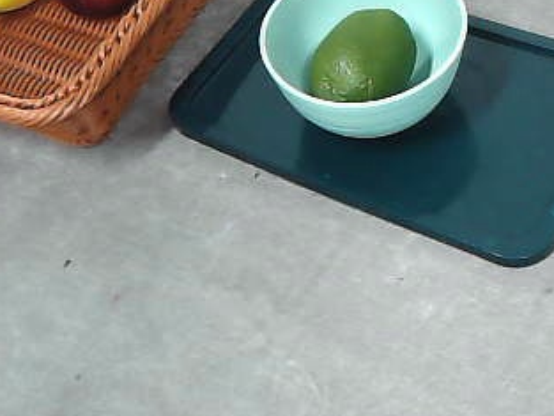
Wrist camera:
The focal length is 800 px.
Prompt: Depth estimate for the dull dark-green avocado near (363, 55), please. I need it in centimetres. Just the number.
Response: 46.7

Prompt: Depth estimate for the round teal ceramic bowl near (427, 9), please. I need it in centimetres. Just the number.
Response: 49.1

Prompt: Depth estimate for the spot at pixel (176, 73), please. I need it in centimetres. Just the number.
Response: 57.1

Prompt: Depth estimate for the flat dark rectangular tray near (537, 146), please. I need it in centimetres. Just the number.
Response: 46.2

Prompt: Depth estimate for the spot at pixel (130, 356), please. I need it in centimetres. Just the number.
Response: 44.3

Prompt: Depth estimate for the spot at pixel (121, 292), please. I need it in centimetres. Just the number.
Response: 47.0

